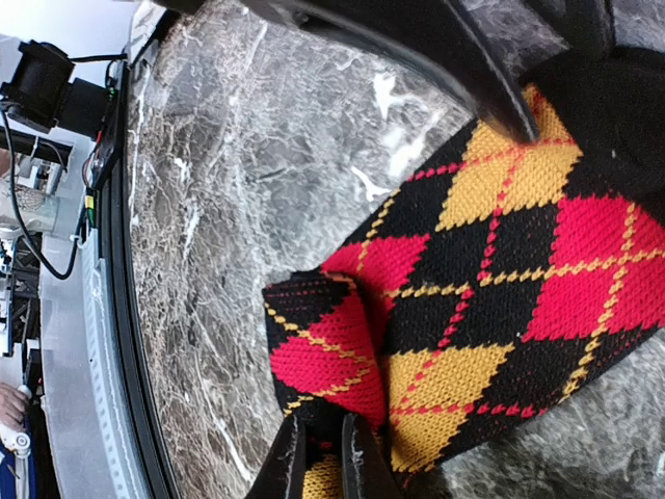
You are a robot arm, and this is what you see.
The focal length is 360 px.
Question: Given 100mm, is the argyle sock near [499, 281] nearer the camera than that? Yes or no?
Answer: yes

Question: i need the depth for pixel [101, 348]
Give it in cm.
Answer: 25.3cm

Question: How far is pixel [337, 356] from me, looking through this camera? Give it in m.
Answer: 0.084m

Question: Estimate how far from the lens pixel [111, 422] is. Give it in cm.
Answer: 22.6cm

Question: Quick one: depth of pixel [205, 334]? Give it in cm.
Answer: 16.2cm

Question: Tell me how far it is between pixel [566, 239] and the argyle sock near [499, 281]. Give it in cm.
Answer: 1.9cm

